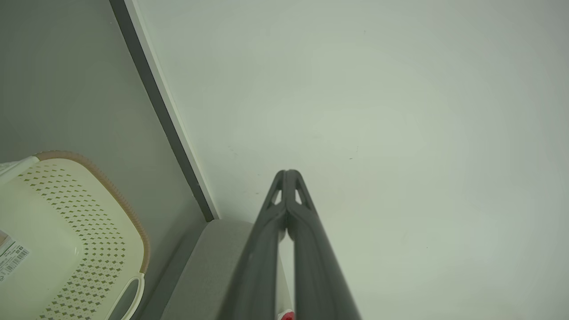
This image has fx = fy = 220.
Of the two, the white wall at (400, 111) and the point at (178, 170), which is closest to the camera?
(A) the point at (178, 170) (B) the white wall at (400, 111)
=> (B)
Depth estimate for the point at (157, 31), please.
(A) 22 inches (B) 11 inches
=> (A)
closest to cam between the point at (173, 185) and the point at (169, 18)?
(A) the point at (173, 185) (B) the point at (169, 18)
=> (B)
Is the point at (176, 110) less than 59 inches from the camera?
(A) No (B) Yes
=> (B)
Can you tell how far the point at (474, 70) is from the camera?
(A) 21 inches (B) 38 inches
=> (A)
